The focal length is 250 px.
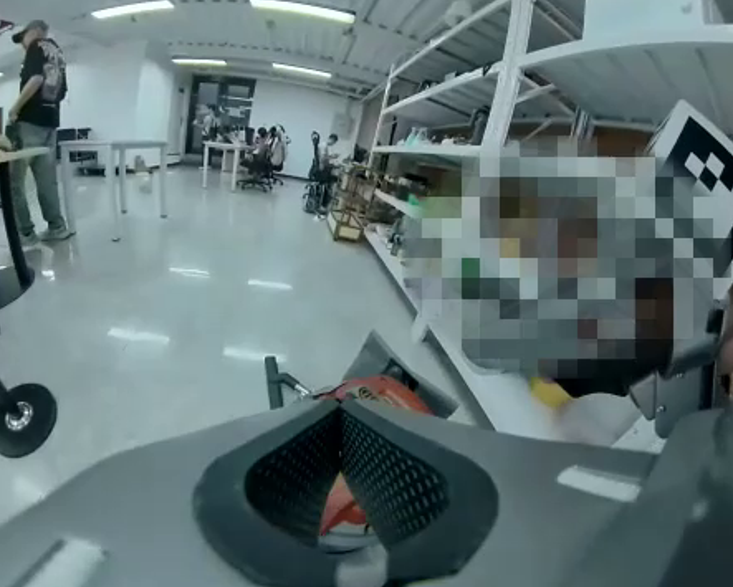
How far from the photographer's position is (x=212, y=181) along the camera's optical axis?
3850mm

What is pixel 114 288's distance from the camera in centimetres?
95.0

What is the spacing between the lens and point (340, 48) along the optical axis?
3233mm

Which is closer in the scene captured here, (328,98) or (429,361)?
(429,361)

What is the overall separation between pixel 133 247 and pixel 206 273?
709 mm

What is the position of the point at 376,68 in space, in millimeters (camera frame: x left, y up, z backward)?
(-319, 4460, -3912)

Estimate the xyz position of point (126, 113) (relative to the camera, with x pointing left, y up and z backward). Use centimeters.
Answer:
(424.4, 325.3, -261.4)

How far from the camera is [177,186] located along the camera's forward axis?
3052 mm

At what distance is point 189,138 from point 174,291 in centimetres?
643.3

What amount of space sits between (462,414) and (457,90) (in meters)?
1.754

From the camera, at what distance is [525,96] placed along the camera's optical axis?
81.5 centimetres

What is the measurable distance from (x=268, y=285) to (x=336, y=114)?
5.494 m

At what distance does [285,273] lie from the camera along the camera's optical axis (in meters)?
1.611

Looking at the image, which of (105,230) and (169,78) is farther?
(169,78)

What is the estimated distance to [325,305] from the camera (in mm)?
1415

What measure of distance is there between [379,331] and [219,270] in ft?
3.502

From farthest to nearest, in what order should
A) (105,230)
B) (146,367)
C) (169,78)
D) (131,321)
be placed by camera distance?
(169,78) > (105,230) > (131,321) > (146,367)

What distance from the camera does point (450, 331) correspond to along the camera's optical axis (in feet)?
3.637

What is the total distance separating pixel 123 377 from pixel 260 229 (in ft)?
6.207

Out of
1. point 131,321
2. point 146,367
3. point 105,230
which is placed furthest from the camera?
point 105,230

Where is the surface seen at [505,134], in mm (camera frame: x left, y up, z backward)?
(-588, 639, -861)

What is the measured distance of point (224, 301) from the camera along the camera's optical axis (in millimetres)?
1179

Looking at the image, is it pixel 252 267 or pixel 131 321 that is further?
pixel 252 267
